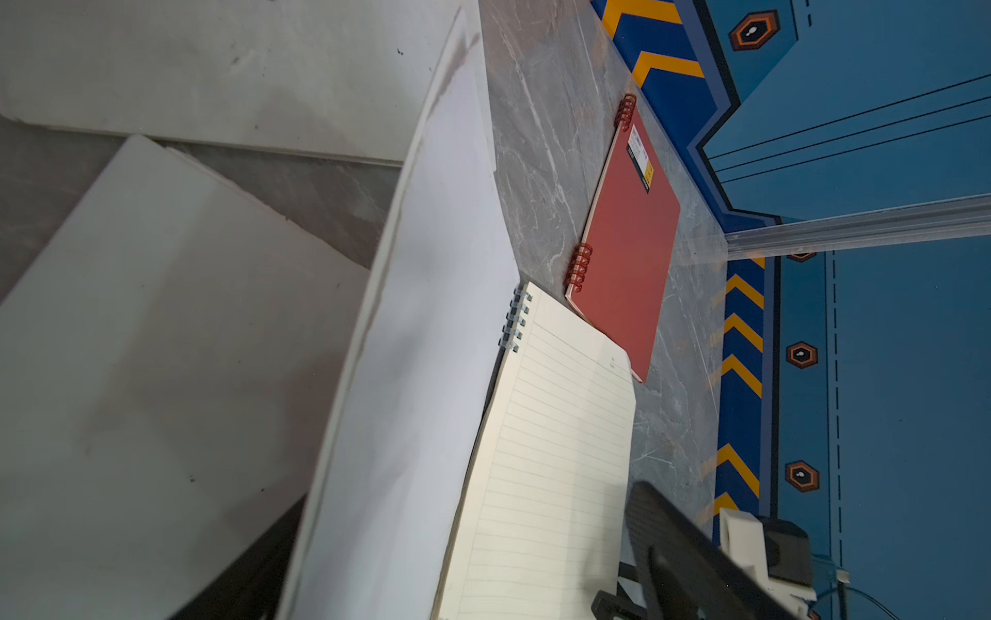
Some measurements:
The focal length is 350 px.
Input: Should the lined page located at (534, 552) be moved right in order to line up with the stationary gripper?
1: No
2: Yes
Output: 1
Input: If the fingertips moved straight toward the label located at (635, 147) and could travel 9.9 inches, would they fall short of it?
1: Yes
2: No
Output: 1
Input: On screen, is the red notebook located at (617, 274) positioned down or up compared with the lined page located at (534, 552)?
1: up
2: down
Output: 1
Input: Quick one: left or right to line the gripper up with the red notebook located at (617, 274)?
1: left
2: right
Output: 2
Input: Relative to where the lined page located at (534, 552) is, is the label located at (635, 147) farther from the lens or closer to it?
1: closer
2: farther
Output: 2
